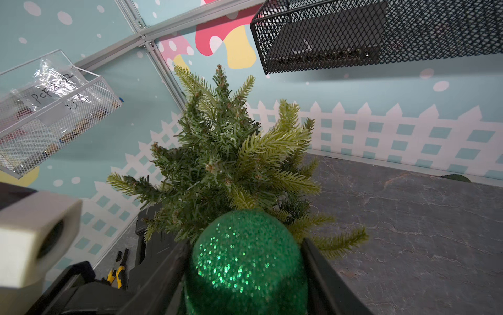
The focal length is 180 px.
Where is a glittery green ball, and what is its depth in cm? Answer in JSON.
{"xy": [245, 273], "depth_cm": 6.8}
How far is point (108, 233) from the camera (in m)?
0.642
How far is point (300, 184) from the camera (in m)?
0.169
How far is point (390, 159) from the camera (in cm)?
50.3
